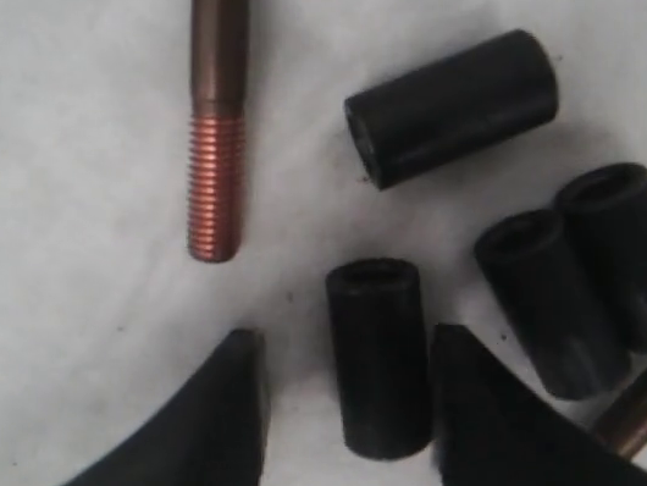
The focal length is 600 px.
Q1. What's the difference between how far point (184, 343) is and how far point (444, 156) is from the camera?
[A] 10 mm [B] 41 mm [C] 83 mm [D] 20 mm
A1. [D] 20 mm

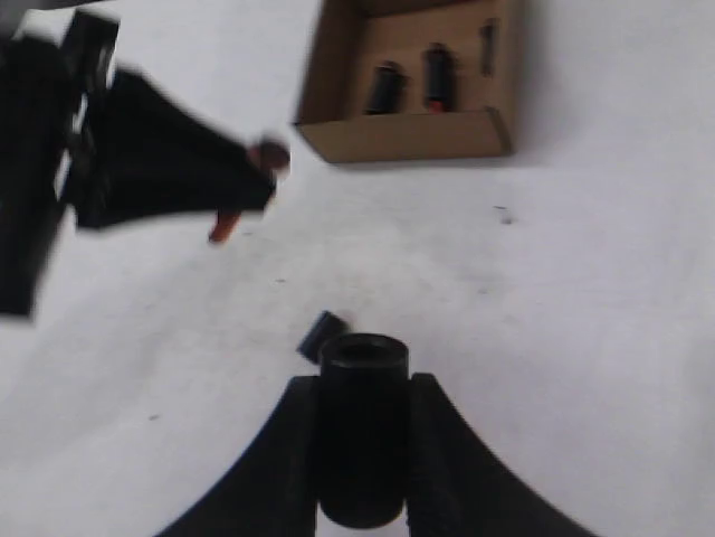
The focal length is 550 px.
Q2. What's the difference between how far point (440, 144) is and how far point (373, 512) is from the camera?
[A] 285 mm [B] 142 mm
A2. [A] 285 mm

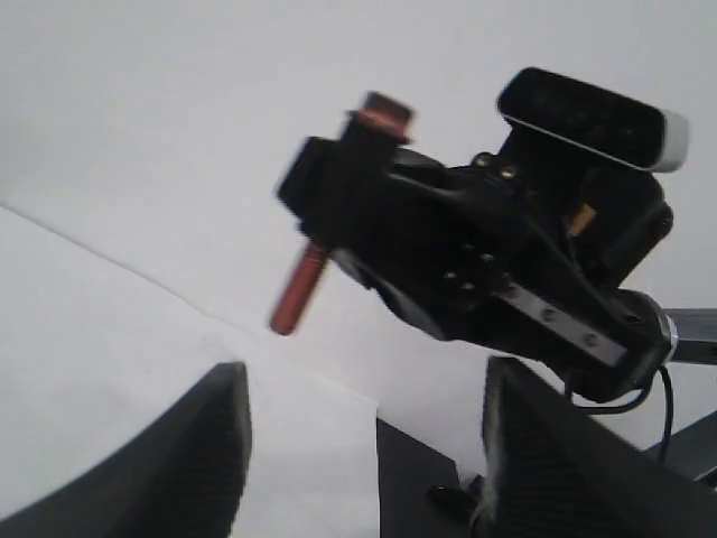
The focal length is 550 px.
Q3. What's the difference between how far point (26, 93) is and how far point (448, 183) is from the camera?
[A] 231 mm [B] 459 mm
A3. [B] 459 mm

